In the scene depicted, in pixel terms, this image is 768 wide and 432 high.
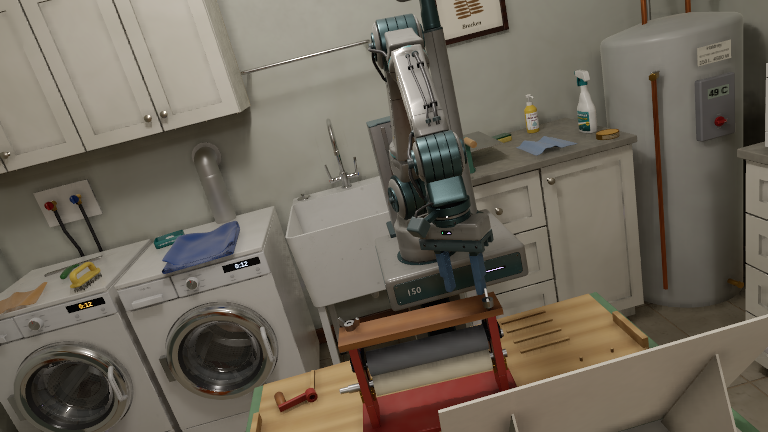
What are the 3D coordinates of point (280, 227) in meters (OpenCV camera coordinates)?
(-0.526, 0.058, 2.525)

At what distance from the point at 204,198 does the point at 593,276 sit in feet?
6.180

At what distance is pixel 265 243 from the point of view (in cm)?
206.5

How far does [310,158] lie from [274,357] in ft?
3.199

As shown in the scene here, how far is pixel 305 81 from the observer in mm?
2373

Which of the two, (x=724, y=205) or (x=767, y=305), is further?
(x=724, y=205)

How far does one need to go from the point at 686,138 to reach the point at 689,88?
20.5 centimetres

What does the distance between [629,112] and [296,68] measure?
1515mm

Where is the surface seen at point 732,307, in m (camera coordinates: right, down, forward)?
(1.588, 0.417, 2.263)

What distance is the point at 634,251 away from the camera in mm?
2181

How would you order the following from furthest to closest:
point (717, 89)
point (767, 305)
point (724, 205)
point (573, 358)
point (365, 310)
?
point (365, 310), point (724, 205), point (717, 89), point (767, 305), point (573, 358)

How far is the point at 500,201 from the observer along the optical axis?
80.42 inches

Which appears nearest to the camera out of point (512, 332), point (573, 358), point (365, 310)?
point (573, 358)

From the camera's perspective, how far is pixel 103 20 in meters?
1.915

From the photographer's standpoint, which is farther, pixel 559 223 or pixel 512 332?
pixel 559 223

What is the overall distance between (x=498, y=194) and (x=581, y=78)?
63.6 cm

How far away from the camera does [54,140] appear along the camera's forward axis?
2.025 m

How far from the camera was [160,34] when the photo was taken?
76.92 inches

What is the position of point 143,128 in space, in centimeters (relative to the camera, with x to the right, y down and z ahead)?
(-99.0, -36.0, 204.4)

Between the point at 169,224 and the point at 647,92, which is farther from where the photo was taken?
the point at 169,224

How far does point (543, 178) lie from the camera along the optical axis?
2.025m

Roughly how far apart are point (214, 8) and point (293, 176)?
2.727 ft

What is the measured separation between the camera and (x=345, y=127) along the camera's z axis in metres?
2.462
